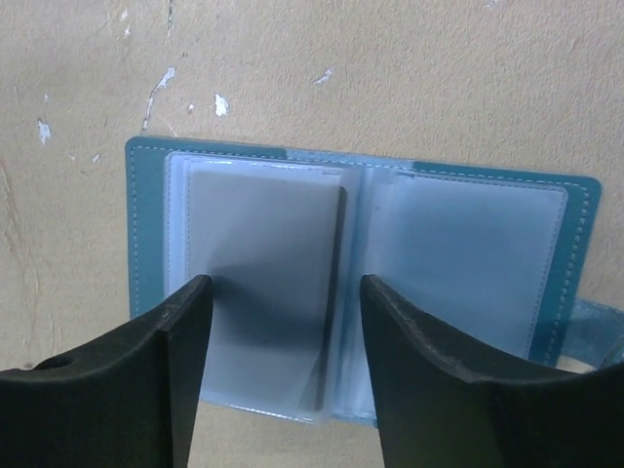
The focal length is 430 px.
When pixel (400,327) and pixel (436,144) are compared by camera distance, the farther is pixel (436,144).
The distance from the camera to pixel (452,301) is 151 millimeters.
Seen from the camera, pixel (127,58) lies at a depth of 147 millimeters.
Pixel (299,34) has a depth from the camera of 139 millimeters.
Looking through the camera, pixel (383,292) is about 125 millimeters away.
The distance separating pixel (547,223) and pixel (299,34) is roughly 103 millimeters.
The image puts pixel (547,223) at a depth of 143 millimeters.
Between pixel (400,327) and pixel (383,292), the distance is 28 millimeters.
